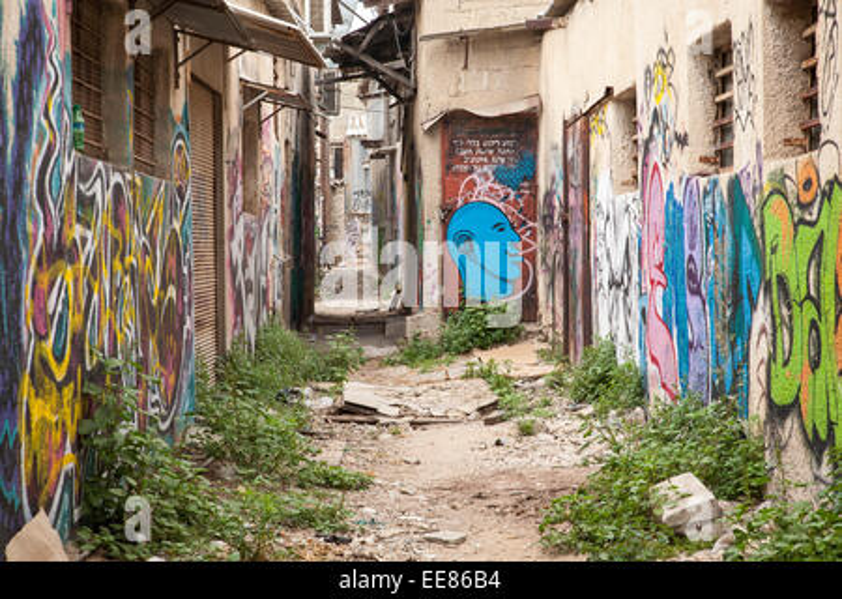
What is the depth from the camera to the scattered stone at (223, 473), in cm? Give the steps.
Edges: (211, 471), (236, 471)
True span parallel to the image plane ≈ 17.1 cm
Apparent span = 236 − 211 = 25 px
Focal length ≈ 1050 px
Distance = focal length × true span ÷ apparent span = 1050 × 17.1 ÷ 25 = 718.2 cm
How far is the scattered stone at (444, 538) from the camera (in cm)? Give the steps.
Edges: (423, 535), (466, 539)
True span parallel to the image plane ≈ 25.7 cm
Apparent span = √((466 − 423)² + (539 − 535)²) = 43 px
Distance = focal length × true span ÷ apparent span = 1050 × 25.7 ÷ 43 = 627.6 cm
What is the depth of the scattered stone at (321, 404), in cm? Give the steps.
Edges: (306, 405), (333, 400)
True span parallel to the image plane ≈ 30.1 cm
Apparent span = √((333 − 306)² + (405 − 400)²) = 27 px
Distance = focal length × true span ÷ apparent span = 1050 × 30.1 ÷ 27 = 1170.6 cm
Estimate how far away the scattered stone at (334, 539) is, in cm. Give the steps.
Edges: (316, 537), (352, 537)
True span parallel to the image plane ≈ 20.7 cm
Apparent span = 352 − 316 = 36 px
Distance = focal length × true span ÷ apparent span = 1050 × 20.7 ÷ 36 = 603.8 cm
